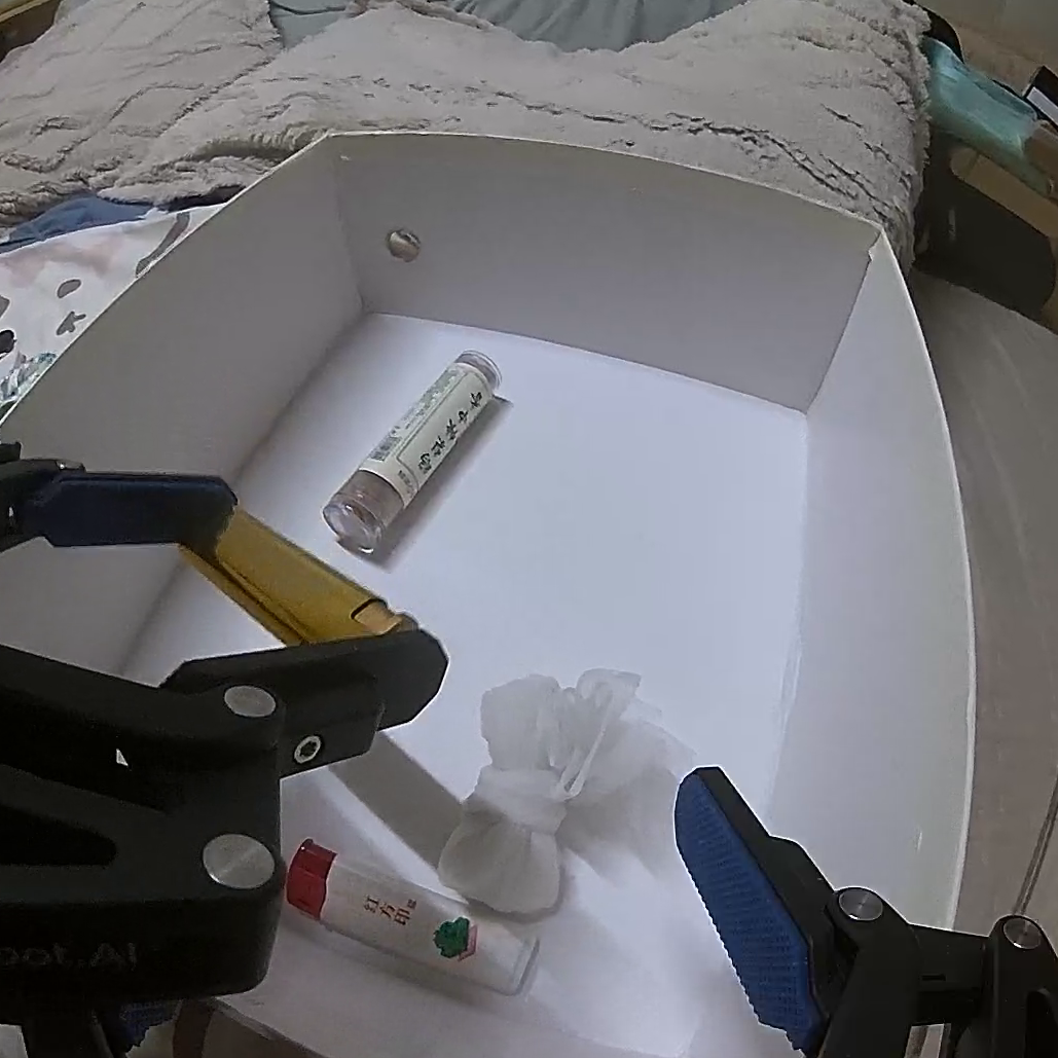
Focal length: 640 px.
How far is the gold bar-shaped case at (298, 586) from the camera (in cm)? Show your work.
Physical span ≈ 1.9 cm
Opposite edges: (270, 630), (316, 559)
Span in the image = √((316 - 270)² + (630 - 559)²) = 85 px
Depth = focal length × physical span / span in the image = 640 × 1.9 / 85 = 14.3 cm
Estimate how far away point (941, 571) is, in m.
0.12
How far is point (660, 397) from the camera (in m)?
0.29
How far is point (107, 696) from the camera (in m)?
0.07
